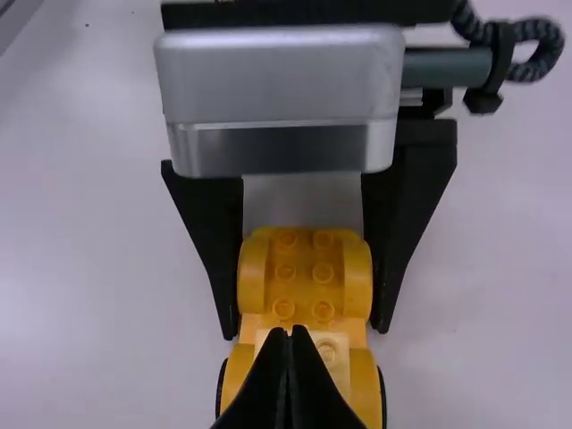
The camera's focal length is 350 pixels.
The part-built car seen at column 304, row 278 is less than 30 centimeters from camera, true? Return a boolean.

True

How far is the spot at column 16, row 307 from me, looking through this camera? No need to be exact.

17 centimeters

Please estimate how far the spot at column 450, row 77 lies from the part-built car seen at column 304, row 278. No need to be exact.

9 centimeters

